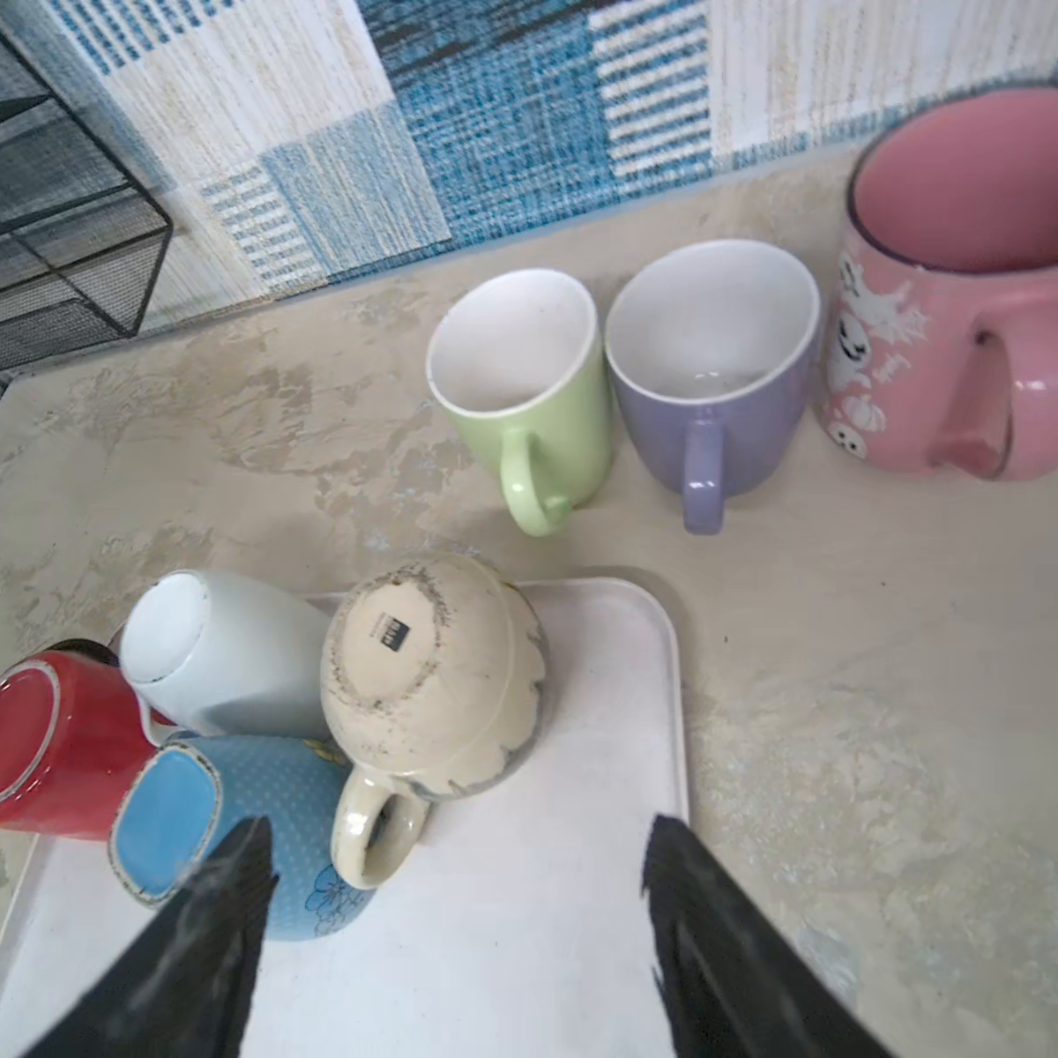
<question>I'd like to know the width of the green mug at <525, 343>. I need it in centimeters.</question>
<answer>7.1 cm</answer>
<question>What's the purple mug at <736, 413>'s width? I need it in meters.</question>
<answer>0.078 m</answer>
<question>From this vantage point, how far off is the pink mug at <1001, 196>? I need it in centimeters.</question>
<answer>23.0 cm</answer>
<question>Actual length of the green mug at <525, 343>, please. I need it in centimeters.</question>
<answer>11.7 cm</answer>
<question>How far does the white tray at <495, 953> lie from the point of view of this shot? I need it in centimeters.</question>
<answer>25.9 cm</answer>
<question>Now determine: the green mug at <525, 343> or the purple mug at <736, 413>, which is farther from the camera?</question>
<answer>the green mug</answer>
